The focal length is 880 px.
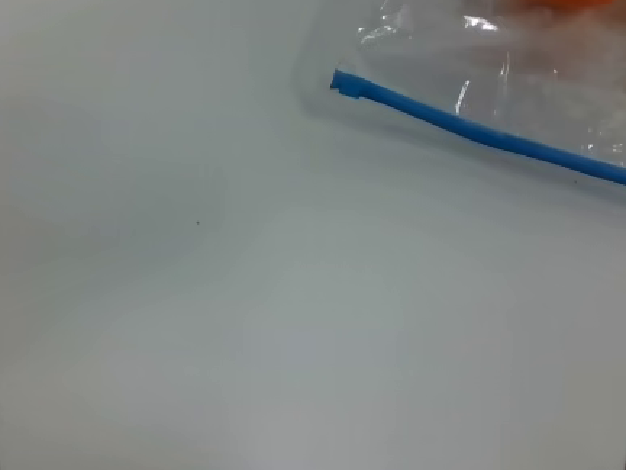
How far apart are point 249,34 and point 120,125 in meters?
0.102

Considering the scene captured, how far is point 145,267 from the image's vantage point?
44.7 centimetres

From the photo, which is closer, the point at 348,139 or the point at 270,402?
the point at 270,402

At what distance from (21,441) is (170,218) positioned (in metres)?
0.135

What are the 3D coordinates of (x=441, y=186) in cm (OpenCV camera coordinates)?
(7.0, -2.7, 48.6)

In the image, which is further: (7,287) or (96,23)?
(96,23)

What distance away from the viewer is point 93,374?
0.413 metres

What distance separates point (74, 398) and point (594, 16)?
0.377 meters

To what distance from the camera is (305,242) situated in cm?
46.1

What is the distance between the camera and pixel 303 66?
528 mm

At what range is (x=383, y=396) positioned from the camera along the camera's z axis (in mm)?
414

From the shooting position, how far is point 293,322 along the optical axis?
43.4cm

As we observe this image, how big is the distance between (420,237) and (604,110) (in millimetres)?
145

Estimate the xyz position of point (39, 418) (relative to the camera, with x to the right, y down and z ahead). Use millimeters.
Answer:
(-123, 83, 400)

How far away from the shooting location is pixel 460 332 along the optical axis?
43.5 cm

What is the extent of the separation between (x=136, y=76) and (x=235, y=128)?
0.070 metres

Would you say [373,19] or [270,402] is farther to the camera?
[373,19]

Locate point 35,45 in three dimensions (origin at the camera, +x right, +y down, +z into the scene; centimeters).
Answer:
(-16.7, -11.4, 52.4)

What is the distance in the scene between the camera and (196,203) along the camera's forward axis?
0.471m

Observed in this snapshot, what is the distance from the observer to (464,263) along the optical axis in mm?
458

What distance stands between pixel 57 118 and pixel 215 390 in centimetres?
19.1
